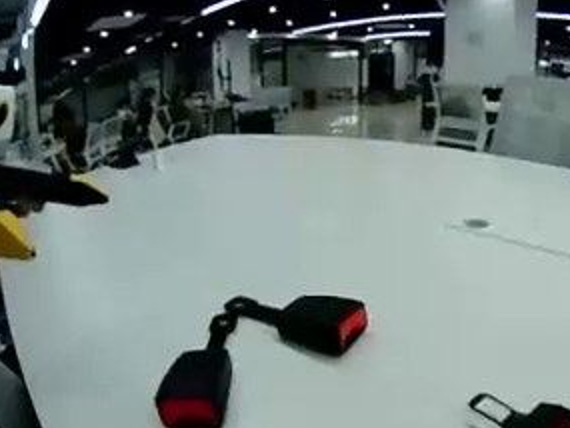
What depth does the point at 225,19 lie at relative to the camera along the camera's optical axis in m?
6.714

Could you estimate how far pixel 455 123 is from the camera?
9.653 ft

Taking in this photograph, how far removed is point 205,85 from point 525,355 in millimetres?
6982

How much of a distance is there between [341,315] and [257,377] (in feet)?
0.285

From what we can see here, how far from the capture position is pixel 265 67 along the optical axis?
678.7 centimetres

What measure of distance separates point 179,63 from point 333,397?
7264 millimetres

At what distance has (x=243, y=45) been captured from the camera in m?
6.770

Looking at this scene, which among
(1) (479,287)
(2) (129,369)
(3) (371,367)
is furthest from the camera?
(1) (479,287)

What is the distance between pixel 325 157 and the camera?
118.0cm

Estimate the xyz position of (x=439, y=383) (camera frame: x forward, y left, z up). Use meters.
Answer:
(0.283, -0.112, -0.127)

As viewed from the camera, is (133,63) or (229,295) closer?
(229,295)

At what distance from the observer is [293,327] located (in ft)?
1.173

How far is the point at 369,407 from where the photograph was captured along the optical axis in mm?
271

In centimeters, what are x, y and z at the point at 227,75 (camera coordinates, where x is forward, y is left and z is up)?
(658.1, 103.7, 223.0)

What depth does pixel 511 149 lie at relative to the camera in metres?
1.113

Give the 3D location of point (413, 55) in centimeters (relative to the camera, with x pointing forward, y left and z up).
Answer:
(597.2, -177.6, 249.2)

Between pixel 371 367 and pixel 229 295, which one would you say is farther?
pixel 229 295

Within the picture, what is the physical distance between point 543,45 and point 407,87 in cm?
224.5

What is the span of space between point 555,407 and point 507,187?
2.240 feet

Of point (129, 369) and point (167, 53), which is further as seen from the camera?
point (167, 53)

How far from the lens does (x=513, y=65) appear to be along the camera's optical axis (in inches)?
182.15

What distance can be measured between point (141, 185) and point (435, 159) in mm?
805

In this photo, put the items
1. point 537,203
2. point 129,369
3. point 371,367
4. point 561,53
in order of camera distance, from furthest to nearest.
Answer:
1. point 561,53
2. point 537,203
3. point 129,369
4. point 371,367
